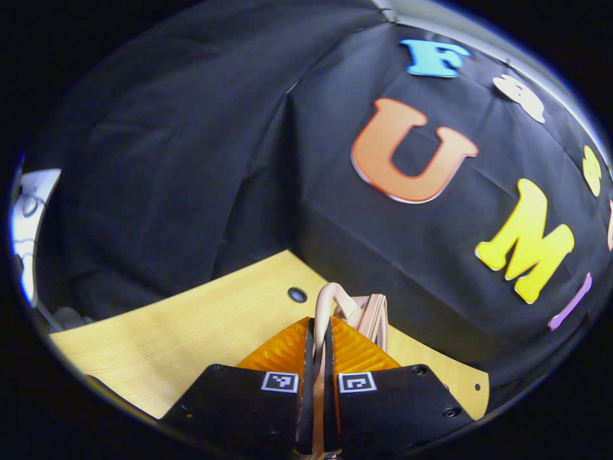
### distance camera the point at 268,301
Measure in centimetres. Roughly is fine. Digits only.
39

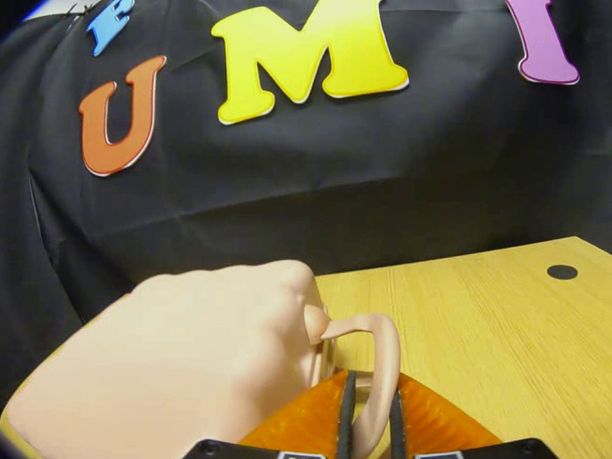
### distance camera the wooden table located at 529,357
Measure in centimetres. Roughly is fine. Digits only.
21

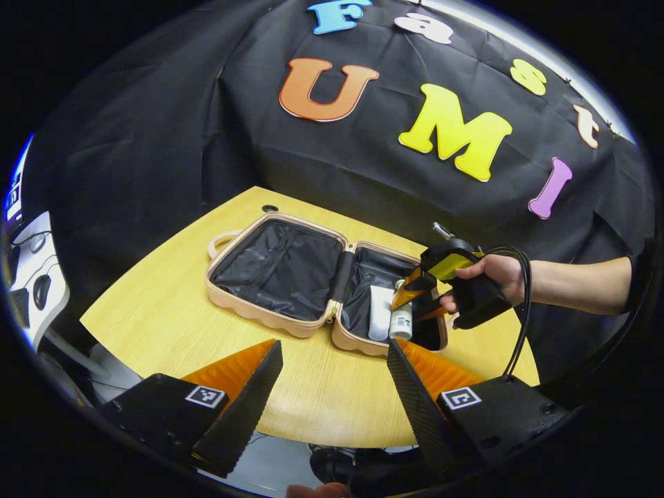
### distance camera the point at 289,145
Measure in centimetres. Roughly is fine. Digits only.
65

